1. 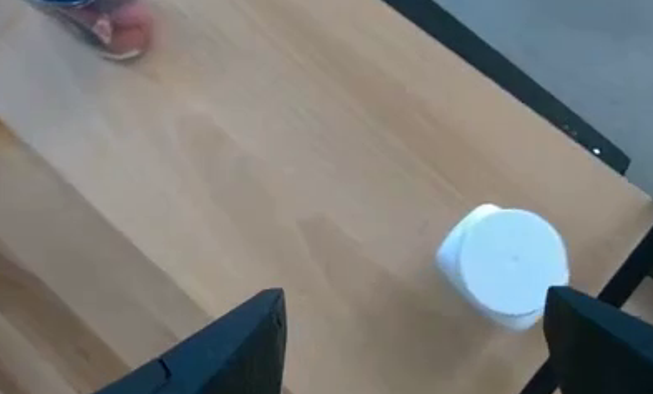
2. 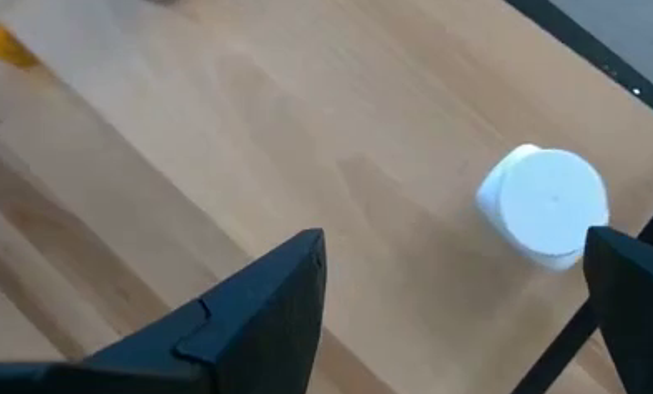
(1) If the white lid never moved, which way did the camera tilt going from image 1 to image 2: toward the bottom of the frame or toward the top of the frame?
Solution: toward the bottom of the frame
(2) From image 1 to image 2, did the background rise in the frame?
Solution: yes
